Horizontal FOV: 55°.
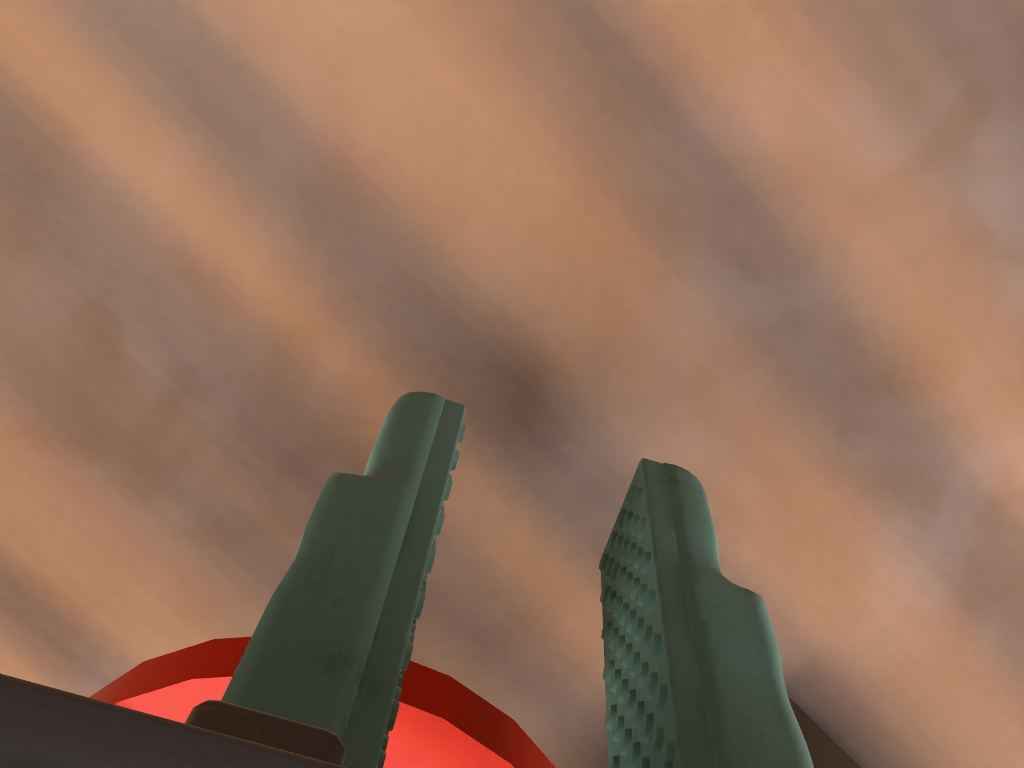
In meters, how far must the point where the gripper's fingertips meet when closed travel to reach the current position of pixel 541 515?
0.034

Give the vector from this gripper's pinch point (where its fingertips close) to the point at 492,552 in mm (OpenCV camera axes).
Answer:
(-7, 17, 36)

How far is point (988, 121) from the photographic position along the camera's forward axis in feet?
0.511

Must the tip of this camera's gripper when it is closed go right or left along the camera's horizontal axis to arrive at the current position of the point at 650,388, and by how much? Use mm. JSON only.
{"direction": "right", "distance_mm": 21}

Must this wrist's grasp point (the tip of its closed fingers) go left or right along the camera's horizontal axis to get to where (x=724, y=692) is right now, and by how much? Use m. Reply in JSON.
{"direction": "right", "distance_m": 0.018}

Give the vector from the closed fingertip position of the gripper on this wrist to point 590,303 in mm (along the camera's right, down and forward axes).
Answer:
(10, -29, 18)

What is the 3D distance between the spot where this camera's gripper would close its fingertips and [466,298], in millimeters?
37

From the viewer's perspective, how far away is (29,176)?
166 mm

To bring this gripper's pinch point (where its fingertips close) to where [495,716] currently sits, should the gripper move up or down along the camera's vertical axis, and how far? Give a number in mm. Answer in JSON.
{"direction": "down", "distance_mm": 27}

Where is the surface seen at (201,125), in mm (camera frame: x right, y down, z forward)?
(-51, -43, 162)

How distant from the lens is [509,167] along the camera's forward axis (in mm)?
162

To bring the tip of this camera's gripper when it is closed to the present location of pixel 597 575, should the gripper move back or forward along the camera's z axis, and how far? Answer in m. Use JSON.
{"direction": "forward", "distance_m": 0.037}

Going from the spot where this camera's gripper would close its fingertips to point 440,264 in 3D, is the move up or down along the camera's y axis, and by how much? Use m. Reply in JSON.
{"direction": "up", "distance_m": 0.036}

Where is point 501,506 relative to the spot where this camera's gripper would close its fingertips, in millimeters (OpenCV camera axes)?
(-6, 8, 33)

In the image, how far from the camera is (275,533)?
18.9 cm

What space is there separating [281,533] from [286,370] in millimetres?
34

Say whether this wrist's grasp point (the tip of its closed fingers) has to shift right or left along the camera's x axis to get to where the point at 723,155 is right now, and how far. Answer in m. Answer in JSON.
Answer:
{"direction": "right", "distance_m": 0.031}

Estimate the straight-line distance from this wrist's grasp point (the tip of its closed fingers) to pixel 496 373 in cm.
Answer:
3.0

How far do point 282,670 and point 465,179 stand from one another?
3.85 inches

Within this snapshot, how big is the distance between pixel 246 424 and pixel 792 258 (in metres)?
0.102
